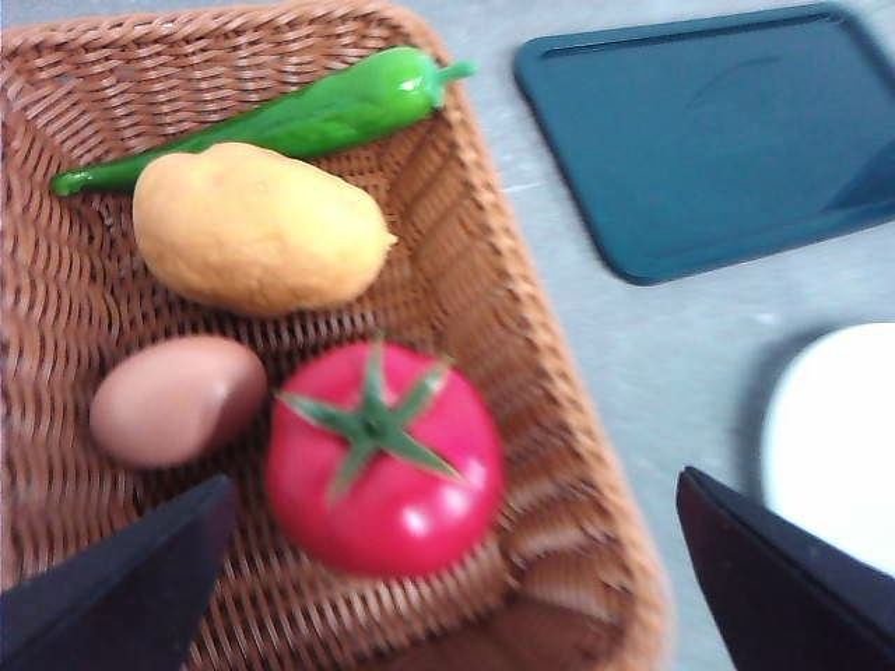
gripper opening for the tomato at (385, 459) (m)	0.077
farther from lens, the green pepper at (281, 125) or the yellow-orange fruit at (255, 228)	green pepper
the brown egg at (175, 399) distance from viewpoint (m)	0.223
